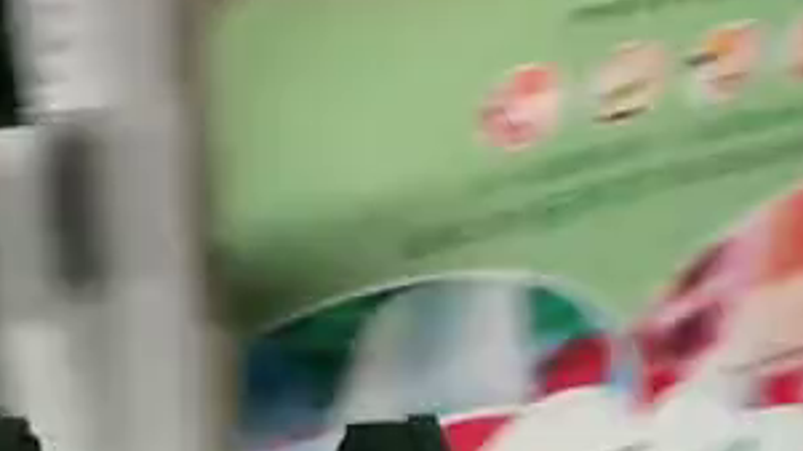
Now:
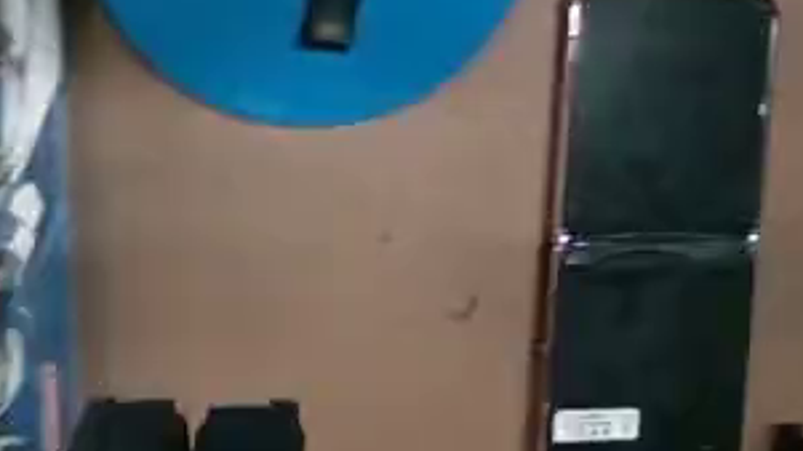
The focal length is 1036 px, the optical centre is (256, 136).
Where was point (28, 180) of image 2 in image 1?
out of view
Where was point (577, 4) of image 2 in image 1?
out of view
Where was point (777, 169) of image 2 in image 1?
out of view
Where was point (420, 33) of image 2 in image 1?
out of view
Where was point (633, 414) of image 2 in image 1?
out of view
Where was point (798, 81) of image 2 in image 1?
out of view
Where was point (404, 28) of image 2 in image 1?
out of view
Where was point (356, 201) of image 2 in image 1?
out of view
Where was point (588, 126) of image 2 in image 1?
out of view
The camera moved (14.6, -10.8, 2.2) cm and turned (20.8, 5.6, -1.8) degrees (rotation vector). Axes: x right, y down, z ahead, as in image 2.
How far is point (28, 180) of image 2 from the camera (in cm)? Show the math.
Same point in image 1: out of view, so can't triangulate
Depth by eye: about 29.3 cm
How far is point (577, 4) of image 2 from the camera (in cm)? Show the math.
Same point in image 1: out of view, so can't triangulate
Depth by eye: about 32.5 cm
